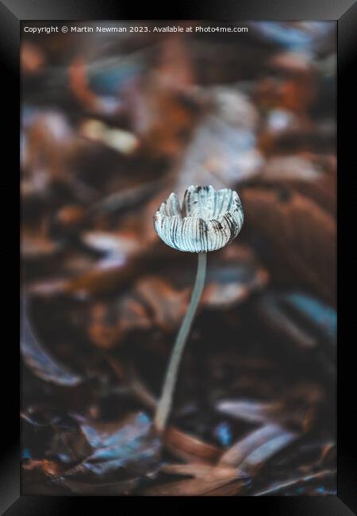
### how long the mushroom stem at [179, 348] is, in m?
roughly 0.052 m

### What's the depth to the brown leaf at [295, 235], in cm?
roughly 18.3 cm

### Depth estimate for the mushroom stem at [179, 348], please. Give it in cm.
roughly 18.3 cm

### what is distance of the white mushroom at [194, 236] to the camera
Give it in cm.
roughly 16.4 cm

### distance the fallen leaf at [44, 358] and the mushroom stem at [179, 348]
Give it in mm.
roughly 39 mm

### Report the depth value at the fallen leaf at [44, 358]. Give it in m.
roughly 0.184 m

